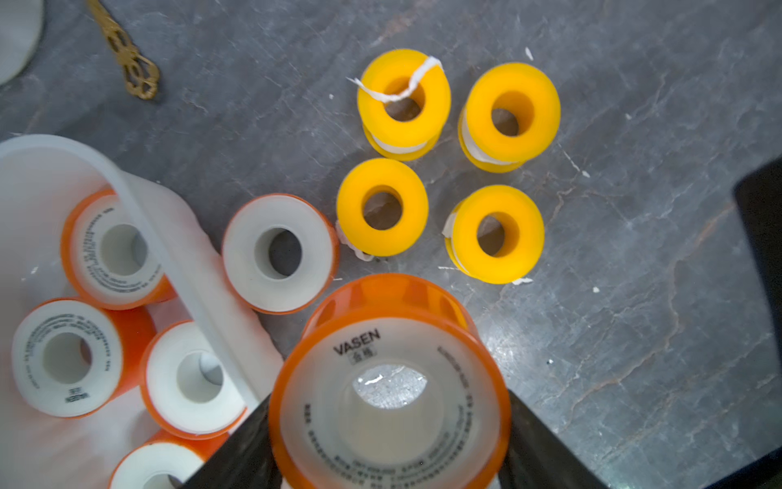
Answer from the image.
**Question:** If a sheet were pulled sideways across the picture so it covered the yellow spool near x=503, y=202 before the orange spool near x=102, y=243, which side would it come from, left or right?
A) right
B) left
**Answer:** A

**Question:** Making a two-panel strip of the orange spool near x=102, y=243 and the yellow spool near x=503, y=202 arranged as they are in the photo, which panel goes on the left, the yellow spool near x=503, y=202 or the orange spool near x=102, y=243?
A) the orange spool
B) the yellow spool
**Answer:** A

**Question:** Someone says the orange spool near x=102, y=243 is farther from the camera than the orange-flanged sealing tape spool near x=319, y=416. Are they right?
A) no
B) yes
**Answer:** B

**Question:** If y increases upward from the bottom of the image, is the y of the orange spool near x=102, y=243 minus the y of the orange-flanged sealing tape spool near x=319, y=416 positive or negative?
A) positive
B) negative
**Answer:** A

